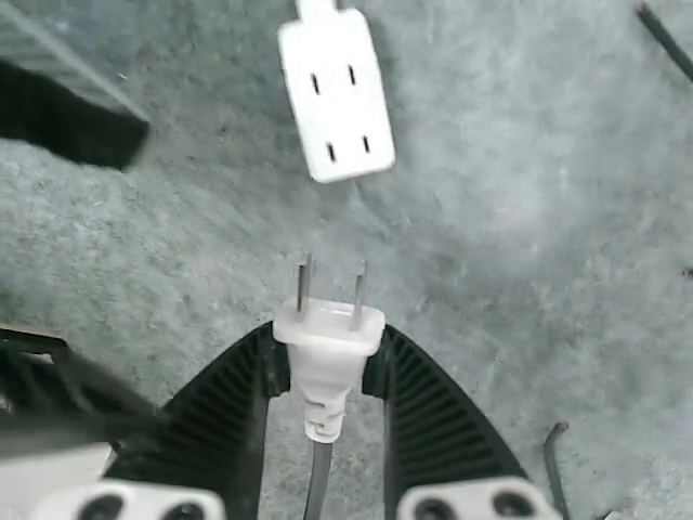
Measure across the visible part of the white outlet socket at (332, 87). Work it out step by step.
Real size ≈ 3.1 cm
Opposite edges: (288, 97), (381, 76)
Size in pixels = √((381 − 288)² + (97 − 76)²) = 95 px
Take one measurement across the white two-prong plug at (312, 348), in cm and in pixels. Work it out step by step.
Real size ≈ 2.5 cm
Opposite edges: (273, 331), (363, 372)
Size in pixels = √((363 − 273)² + (372 − 331)²) = 99 px
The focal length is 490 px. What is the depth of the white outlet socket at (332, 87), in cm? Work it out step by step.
Depth = focal length × real size / size in pixels = 490 × 3.1 / 95 = 16.0 cm
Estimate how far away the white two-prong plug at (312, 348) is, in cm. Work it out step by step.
Depth = focal length × real size / size in pixels = 490 × 2.5 / 99 = 12.4 cm
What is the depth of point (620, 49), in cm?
17.2
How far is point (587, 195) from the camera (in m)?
0.193
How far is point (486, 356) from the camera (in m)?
0.224
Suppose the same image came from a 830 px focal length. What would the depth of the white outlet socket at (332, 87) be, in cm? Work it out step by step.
Depth = focal length × real size / size in pixels = 830 × 3.1 / 95 = 27.1 cm
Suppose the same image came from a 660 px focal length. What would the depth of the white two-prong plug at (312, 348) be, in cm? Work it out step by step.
Depth = focal length × real size / size in pixels = 660 × 2.5 / 99 = 16.7 cm
